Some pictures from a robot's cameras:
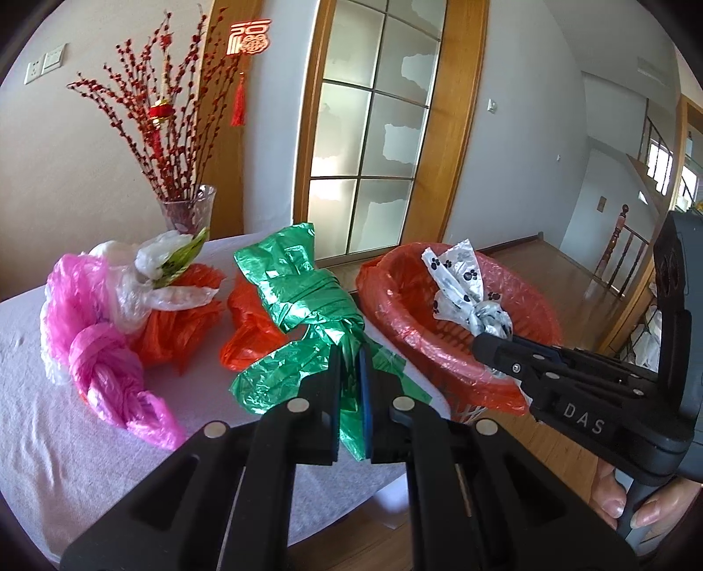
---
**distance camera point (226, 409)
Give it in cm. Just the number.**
17.5

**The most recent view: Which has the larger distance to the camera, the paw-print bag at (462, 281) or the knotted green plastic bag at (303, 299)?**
paw-print bag

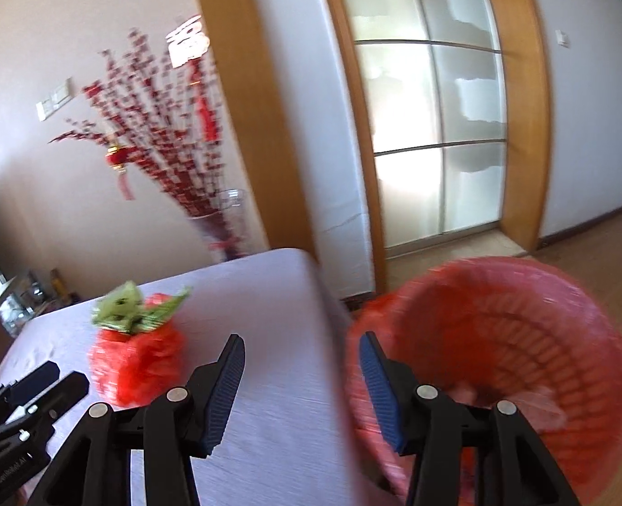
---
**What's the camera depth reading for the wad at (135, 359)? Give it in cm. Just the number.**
20.9

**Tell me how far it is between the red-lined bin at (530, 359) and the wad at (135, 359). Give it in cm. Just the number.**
47.6

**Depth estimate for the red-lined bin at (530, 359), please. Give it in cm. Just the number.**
28.0

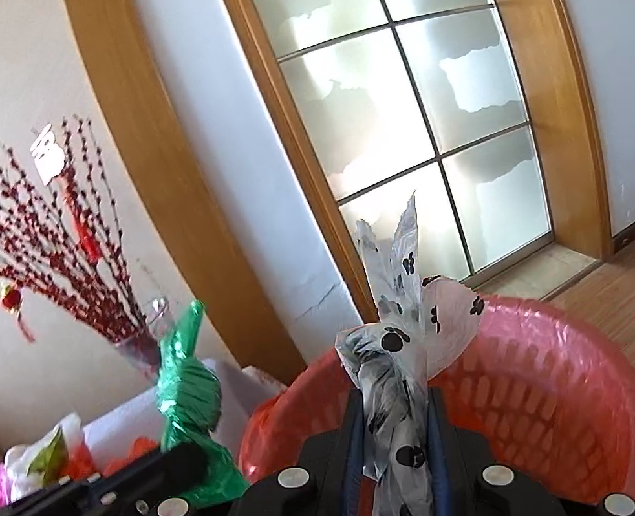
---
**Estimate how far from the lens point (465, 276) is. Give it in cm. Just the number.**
154.2

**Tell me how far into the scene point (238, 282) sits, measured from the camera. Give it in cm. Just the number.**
99.8

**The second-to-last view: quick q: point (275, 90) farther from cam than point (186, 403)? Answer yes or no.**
yes

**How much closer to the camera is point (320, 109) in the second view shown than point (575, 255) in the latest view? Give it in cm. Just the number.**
64.6

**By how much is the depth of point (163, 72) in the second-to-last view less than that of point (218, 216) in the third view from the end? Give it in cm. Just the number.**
20.6

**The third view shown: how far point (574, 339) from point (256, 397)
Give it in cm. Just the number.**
37.3

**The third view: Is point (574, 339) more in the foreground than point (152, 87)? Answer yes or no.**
yes

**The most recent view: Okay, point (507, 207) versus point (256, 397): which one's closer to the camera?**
point (256, 397)

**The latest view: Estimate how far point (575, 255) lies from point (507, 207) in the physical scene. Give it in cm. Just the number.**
36.5

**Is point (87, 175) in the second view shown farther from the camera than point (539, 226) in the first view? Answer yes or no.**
no

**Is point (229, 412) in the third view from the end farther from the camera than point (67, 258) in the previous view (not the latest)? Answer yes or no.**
no

